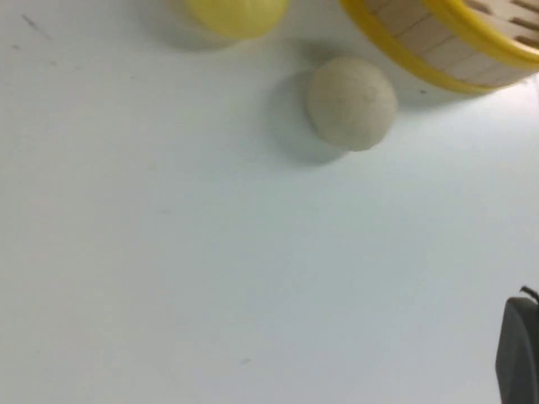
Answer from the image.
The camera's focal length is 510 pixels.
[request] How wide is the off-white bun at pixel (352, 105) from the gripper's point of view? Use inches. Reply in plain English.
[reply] Somewhere near 2.0 in.
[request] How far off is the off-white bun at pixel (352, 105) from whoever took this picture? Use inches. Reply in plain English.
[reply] It's roughly 10.5 in from the lens.
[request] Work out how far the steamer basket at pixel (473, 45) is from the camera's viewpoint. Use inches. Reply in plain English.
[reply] Around 11.3 in.
